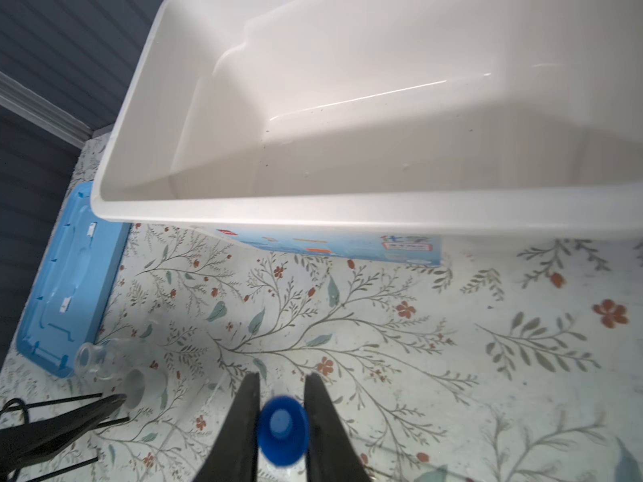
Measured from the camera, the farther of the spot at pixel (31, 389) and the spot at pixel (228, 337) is the spot at pixel (31, 389).
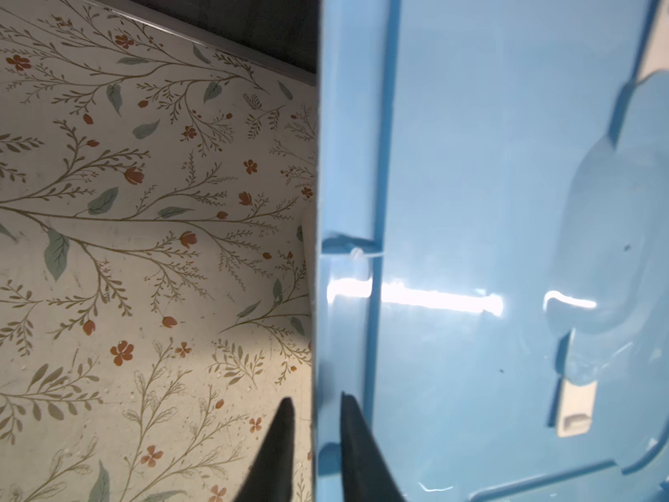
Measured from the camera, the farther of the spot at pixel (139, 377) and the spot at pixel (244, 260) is the spot at pixel (244, 260).
